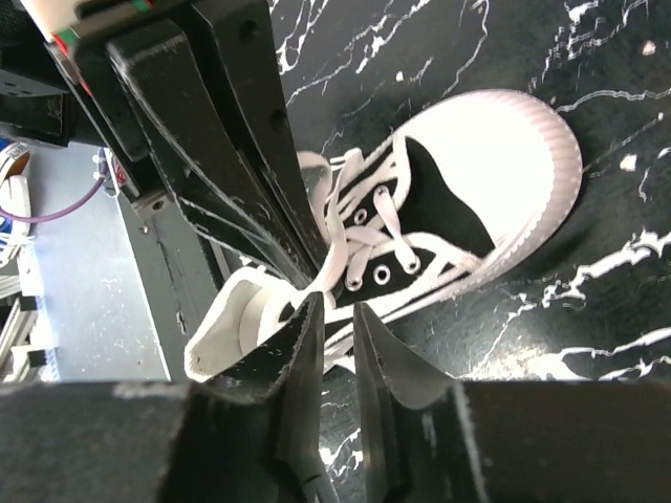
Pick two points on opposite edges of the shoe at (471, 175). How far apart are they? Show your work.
Real size ≈ 11.5 cm
Opposite edges: (327, 254), (565, 124)
Apparent size = sqrt((565 - 327)^2 + (254 - 124)^2) = 271 px
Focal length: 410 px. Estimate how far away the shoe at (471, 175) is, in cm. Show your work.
Distance from the camera = focal length * real size / apparent size = 410 * 11.5 / 271 = 17.4 cm
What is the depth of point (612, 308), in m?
0.184
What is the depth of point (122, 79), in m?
0.122
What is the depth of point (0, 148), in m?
0.675
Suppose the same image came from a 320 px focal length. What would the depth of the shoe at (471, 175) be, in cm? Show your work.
Distance from the camera = focal length * real size / apparent size = 320 * 11.5 / 271 = 13.6 cm
